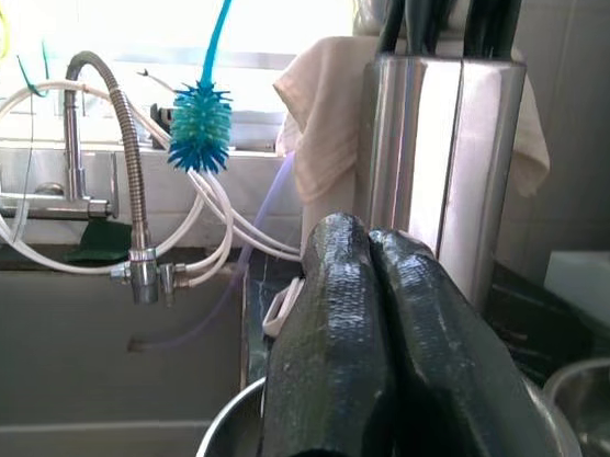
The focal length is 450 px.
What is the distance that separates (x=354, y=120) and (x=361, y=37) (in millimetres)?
81

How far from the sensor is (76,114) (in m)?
0.48

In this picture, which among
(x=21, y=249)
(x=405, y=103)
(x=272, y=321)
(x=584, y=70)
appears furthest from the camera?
(x=584, y=70)

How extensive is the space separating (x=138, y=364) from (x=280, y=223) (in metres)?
0.25

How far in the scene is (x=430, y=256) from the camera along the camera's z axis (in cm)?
7.8

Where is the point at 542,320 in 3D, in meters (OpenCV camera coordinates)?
(0.237, 0.091, 0.442)

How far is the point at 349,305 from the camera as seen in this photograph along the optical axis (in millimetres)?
63

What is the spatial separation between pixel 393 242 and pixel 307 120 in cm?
38.2

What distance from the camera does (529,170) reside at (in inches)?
18.27

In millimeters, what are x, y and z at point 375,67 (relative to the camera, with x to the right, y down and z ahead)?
(57, -129, 350)

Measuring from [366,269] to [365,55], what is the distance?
382mm

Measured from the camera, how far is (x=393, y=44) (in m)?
0.36

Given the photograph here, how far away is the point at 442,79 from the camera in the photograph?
310 millimetres

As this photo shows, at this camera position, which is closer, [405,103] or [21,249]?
[405,103]

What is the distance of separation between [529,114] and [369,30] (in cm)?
18.1

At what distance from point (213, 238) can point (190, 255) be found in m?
0.04

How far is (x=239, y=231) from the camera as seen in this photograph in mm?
498

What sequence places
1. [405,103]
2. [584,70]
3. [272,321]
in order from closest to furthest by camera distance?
[405,103] → [272,321] → [584,70]

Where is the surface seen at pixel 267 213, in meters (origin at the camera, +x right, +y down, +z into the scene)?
(-0.047, -0.020, 0.547)

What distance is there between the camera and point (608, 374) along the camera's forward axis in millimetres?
287

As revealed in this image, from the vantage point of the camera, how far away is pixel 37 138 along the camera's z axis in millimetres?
523

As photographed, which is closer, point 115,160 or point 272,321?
point 272,321

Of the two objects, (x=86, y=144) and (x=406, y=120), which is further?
(x=86, y=144)
